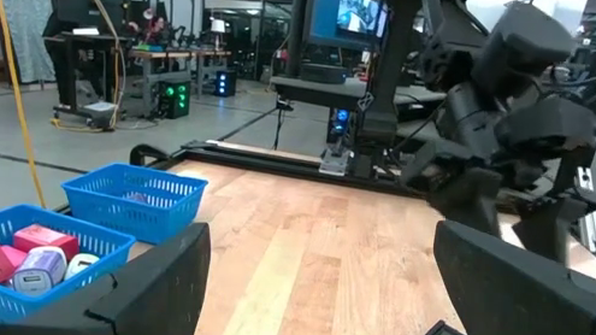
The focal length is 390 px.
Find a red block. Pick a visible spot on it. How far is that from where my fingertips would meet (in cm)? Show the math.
Where the fingertips would meet: at (321, 235), depth ≈ 11.0 cm
Red block: at (34, 236), depth ≈ 36.7 cm
Ahead = object depth - fingertip depth = 36.7 - 11.0 = 25.7 cm
Right of the fingertips ≈ -24.8 cm
Down from the fingertips ≈ 4.7 cm
Distance = √(ahead² + right² + down²) = √(25.7² + (-24.8)² + 4.7²) = 36.0 cm
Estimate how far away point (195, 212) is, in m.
0.533
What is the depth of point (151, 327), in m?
0.070
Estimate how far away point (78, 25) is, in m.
3.582
